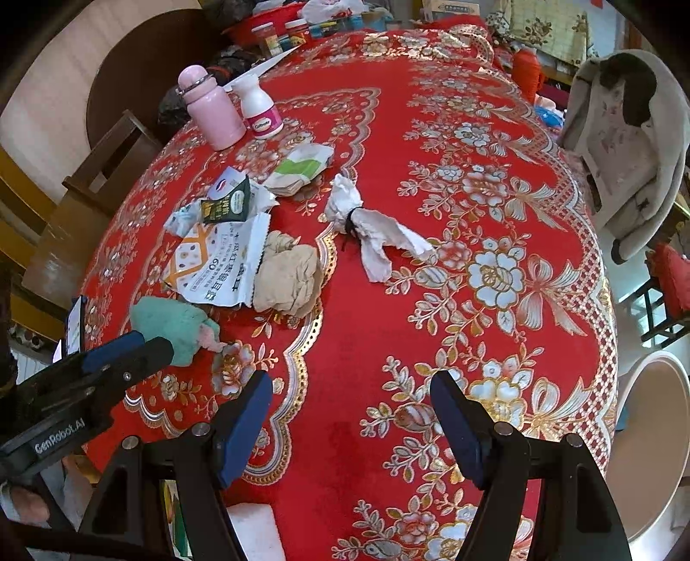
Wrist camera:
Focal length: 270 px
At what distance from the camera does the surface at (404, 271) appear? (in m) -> roughly 0.203 meters
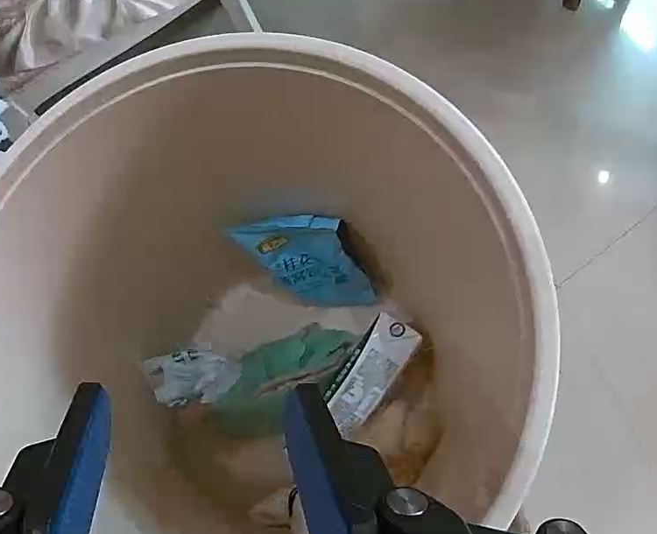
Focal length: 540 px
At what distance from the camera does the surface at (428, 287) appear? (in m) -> roughly 0.332 meters
